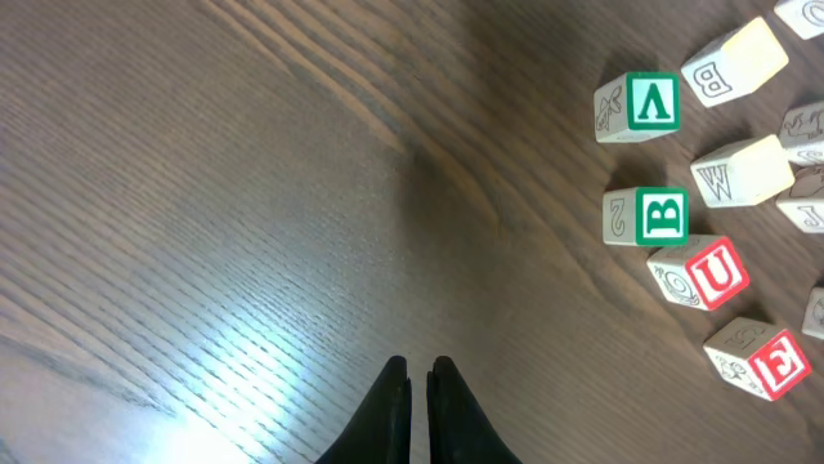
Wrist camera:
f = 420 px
Prompt: The wooden letter block @ (756, 356) width? (Unit: mm)
Response: About 42 mm.

